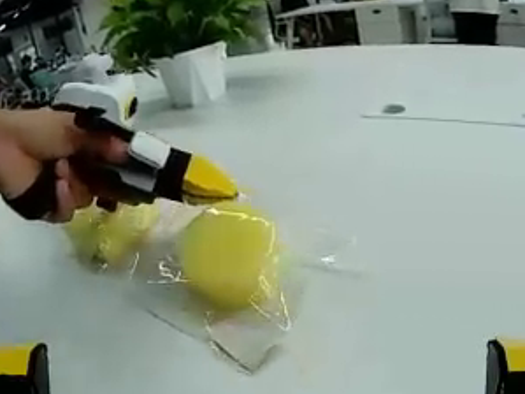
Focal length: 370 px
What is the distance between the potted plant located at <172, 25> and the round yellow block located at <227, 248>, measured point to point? 0.588 m
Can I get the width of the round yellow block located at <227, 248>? 0.078 m
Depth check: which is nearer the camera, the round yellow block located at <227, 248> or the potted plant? the round yellow block
